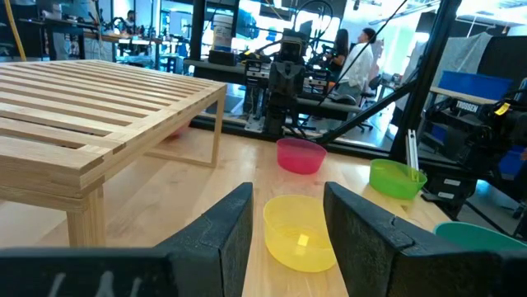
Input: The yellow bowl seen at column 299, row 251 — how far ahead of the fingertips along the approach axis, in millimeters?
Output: The yellow bowl seen at column 299, row 251: 155 millimeters.
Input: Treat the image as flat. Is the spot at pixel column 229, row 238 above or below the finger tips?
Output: In the image, the spot at pixel column 229, row 238 is below the finger tips.
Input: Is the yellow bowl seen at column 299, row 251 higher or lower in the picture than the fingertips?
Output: In the picture, the yellow bowl seen at column 299, row 251 appears lower than the fingertips.
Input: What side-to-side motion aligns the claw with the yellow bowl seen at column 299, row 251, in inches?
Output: Should be 1.1 inches right.
